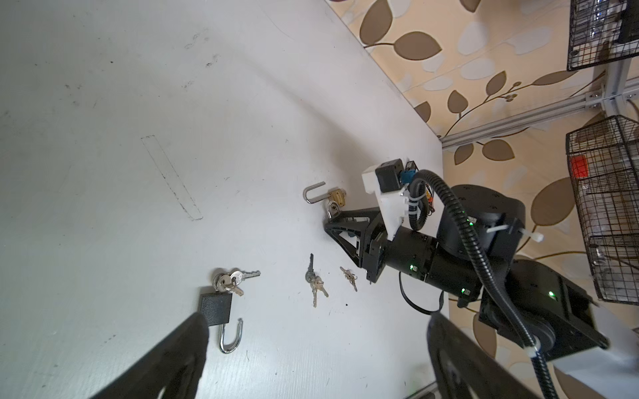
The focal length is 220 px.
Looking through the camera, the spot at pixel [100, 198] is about 7.5 in away.
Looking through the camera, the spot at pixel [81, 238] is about 7.1 in away.
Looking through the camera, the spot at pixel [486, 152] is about 31.2 in away.
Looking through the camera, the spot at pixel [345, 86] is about 18.0 in away.
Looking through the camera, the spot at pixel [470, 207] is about 8.8 in away.
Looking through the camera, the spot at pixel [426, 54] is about 22.2 in away.
